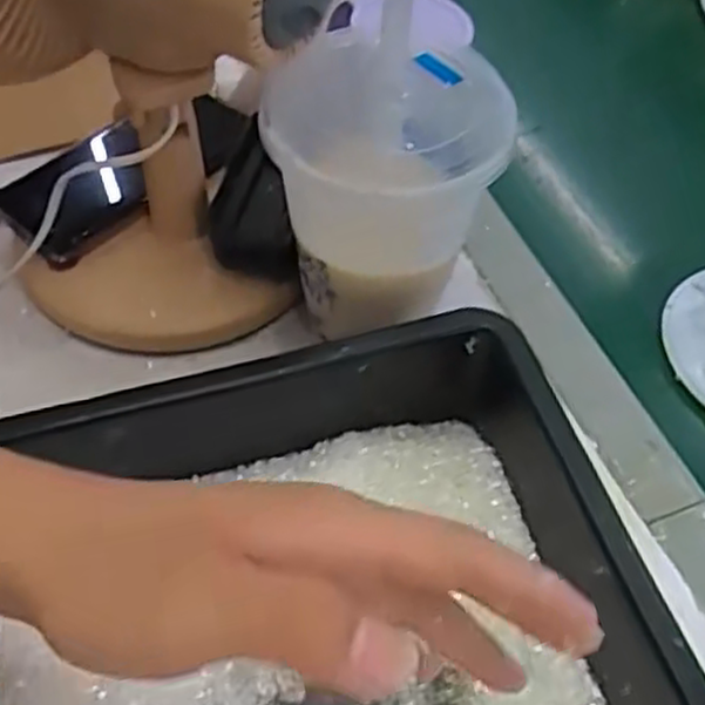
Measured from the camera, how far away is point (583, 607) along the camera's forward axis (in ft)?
0.885

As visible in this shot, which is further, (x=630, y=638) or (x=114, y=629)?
(x=630, y=638)

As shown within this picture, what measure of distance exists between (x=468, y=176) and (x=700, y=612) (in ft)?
0.780

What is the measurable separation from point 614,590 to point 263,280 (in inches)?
9.69

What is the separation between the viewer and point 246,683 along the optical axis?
15.91 inches

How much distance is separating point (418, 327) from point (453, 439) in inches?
2.95

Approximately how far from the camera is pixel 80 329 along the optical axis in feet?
1.663

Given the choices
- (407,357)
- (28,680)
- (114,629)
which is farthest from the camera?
(407,357)

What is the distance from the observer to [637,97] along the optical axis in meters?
0.886

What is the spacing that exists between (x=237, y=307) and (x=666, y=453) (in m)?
0.249

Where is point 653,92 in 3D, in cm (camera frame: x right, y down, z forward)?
(29.9, -25.8, 86.3)

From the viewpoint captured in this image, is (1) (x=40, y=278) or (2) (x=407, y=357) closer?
(2) (x=407, y=357)

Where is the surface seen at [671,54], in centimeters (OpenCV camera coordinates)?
(30.0, -28.0, 81.5)

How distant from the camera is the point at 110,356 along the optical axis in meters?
0.514

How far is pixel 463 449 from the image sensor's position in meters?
0.454

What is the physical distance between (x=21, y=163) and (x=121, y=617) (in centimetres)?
45.9

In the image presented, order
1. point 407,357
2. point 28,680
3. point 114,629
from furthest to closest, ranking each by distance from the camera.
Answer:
point 407,357 > point 28,680 > point 114,629

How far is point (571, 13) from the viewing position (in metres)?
0.918

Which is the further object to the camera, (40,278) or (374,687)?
(40,278)

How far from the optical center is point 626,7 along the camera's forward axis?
0.829m

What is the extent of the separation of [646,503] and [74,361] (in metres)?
0.325

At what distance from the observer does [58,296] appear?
512 millimetres

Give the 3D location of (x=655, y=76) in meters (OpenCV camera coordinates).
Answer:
(0.297, -0.271, 0.854)
